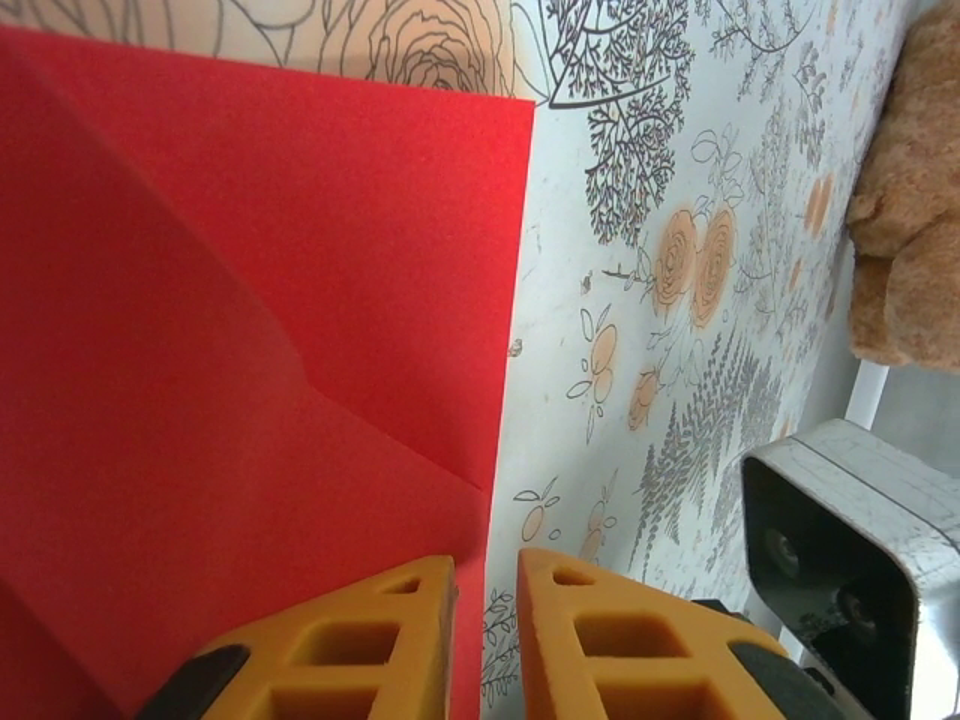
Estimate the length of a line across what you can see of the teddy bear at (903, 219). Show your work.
Real span ~ 26.3 cm
Edges: (903, 45), (903, 363)
Span in pixels = 363 - 45 = 318 px
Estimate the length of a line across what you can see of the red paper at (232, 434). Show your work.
Real span ~ 5.8 cm
Edges: (214, 635), (266, 69)
Span in pixels = sqrt((266 - 214)**2 + (635 - 69)**2) = 568 px
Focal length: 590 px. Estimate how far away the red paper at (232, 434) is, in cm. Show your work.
Depth = focal length * real span / span in pixels = 590 * 5.8 / 568 = 6.0 cm
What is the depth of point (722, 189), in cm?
17.9
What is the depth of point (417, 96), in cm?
6.6
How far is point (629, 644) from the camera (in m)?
0.072
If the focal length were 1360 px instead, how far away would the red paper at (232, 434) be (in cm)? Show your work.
Depth = focal length * real span / span in pixels = 1360 * 5.8 / 568 = 13.9 cm
